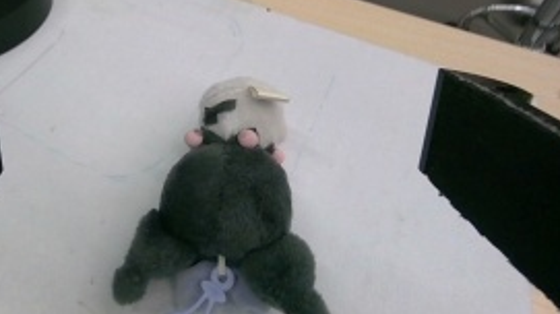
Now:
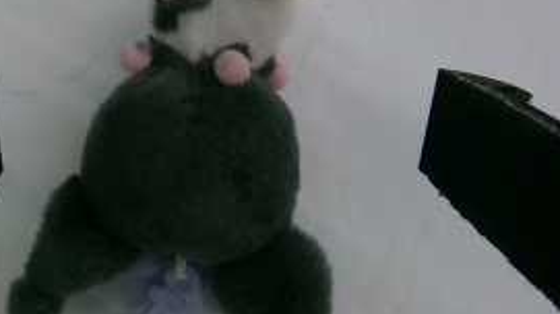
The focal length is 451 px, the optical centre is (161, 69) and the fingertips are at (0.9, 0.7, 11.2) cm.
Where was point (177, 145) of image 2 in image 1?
[219, 174]
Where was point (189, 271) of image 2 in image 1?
[227, 269]
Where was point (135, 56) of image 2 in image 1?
[194, 137]
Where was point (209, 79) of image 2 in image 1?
[235, 145]
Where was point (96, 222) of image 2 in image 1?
[169, 229]
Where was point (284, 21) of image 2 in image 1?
[277, 119]
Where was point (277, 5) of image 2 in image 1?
[272, 110]
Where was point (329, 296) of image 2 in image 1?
[314, 270]
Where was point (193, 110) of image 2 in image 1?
[227, 156]
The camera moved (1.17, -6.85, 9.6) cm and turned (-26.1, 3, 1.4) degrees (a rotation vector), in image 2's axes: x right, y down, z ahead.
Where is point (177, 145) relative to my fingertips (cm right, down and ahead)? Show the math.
Match in image 1: (219, 174)
Lens distortion: small
With the camera's turn undone = (219, 174) rotated by (26.1, -3, -1.4) degrees = (195, -36)
Shift in y = -36 − 145 = -181 px
Pixels from centre = -36 − 69 = -105 px
Depth = (focal length × move down − pixels from centre × move ahead) ÷ shift = (451 × (-6.85) − (-105) × 9.6) ÷ (-181) = (-3089.35 − (-1008)) ÷ (-181) = -2081.35 ÷ (-181) = 11.5 cm
Right of the camera = (x − centre x) × depth ÷ focal length = (177 − 161) × 11.5 ÷ 451 = 0.4 cm
Down from the camera = (y − centre y) × depth ÷ focal length = (145 − 69) × 11.5 ÷ 451 = 1.9 cm
Offset = (right, down, depth) − fingertips = (0.4, 1.9, 11.5) − (0.9, 0.7, 11.2) = (-0.5, 1.2, 0.3) cm
Between the fingers? maybe
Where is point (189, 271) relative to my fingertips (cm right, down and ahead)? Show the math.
Match in image 1: (227, 269)
Lens distortion: small
With the camera's turn undone = (227, 269) rotated by (26.1, -3, -1.4) degrees = (200, 50)
Shift in y = 50 − 271 = -221 px
Pixels from centre = 50 − 69 = -19 px
Depth = (focal length × move down − pixels from centre × move ahead) ÷ shift = (451 × (-6.85) − (-19) × 9.6) ÷ (-221) = (-3089.35 − (-182.4)) ÷ (-221) = -2906.95 ÷ (-221) = 13.2 cm
Right of the camera = (x − centre x) × depth ÷ focal length = (189 − 161) × 13.2 ÷ 451 = 0.8 cm
Down from the camera = (y − centre y) × depth ÷ focal length = (271 − 69) × 13.2 ÷ 451 = 5.9 cm
Offset = (right, down, depth) − fingertips = (0.8, 5.9, 13.2) − (0.9, 0.7, 11.2) = (-0.1, 5.2, 2.0) cm
Between the fingers? no
